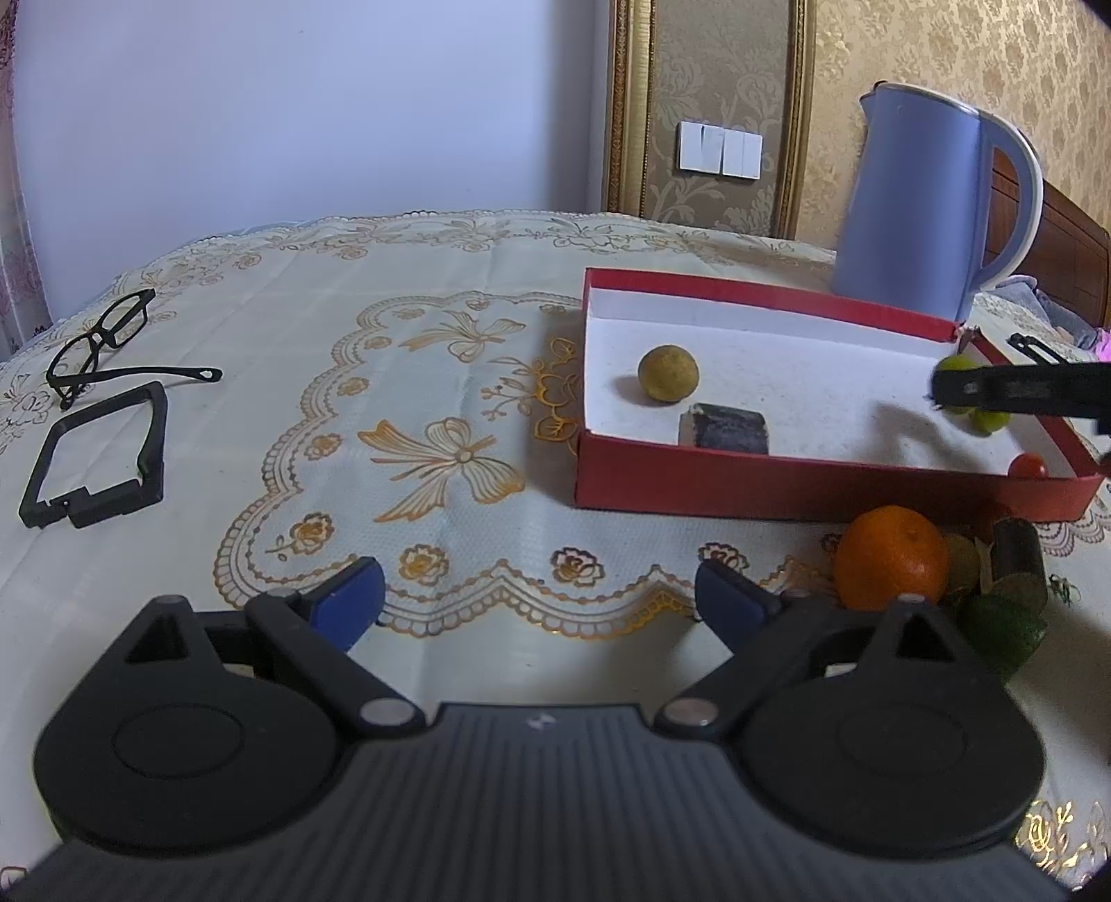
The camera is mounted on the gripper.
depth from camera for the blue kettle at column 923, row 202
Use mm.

That's 313 mm.

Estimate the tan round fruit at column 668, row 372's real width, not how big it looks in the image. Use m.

It measures about 0.028 m.

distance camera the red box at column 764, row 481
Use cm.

I'd say 17.0 cm.

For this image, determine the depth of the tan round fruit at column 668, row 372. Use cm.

Its depth is about 23.4 cm.

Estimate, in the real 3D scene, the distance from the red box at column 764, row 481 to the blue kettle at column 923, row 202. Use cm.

About 35.6 cm, straight-line.

